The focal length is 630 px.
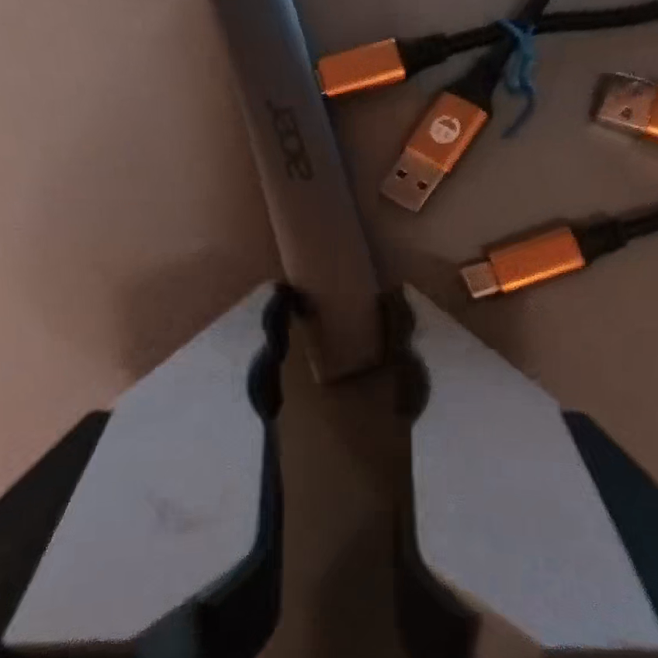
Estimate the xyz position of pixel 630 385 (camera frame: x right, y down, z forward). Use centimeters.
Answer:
(7.3, 1.4, 14.8)

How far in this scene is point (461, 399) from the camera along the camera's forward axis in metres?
0.096

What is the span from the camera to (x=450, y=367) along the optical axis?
0.103 metres

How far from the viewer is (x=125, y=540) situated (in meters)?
0.074

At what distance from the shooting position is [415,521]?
0.076 metres

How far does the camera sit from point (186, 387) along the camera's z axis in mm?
99

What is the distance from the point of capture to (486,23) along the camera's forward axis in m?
0.168

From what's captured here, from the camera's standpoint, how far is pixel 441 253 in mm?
157

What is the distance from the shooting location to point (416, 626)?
75mm

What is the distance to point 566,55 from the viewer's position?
16.5cm
